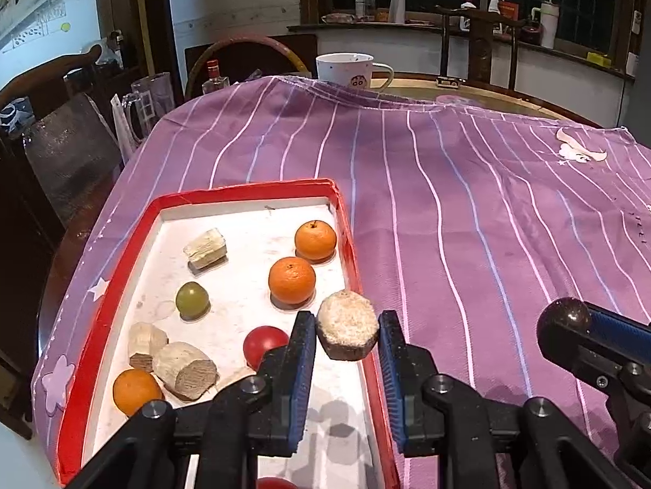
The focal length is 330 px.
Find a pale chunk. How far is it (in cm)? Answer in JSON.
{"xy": [347, 324], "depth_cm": 11.2}
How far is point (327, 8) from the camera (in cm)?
142.5
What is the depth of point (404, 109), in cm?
56.5
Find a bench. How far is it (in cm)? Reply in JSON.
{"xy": [483, 217], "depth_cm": 32.6}
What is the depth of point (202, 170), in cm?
37.6
